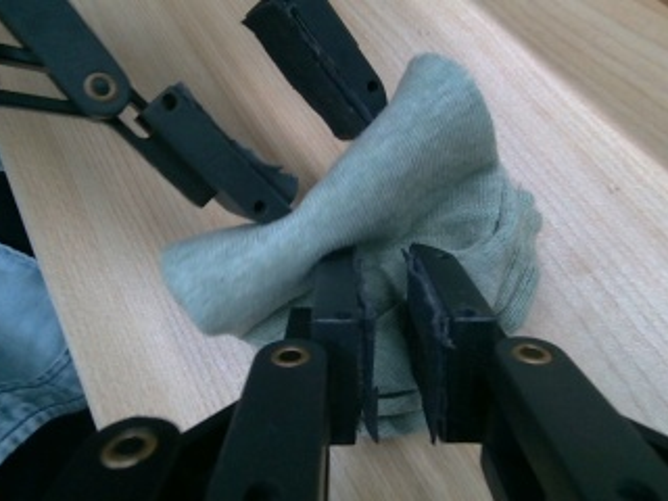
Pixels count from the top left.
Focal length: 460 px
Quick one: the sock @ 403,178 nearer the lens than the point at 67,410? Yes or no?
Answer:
Yes.
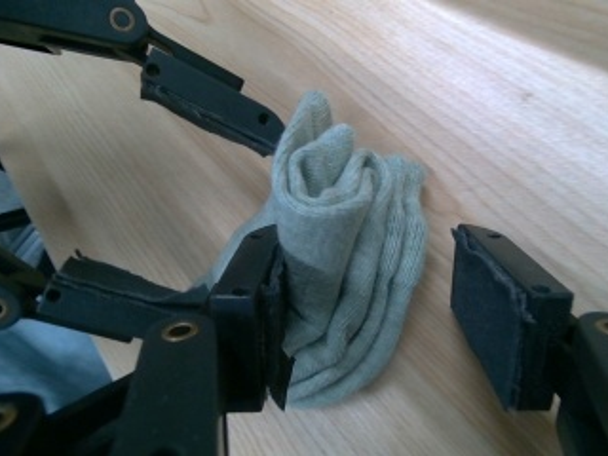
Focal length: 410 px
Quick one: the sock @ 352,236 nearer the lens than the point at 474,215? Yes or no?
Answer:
Yes.
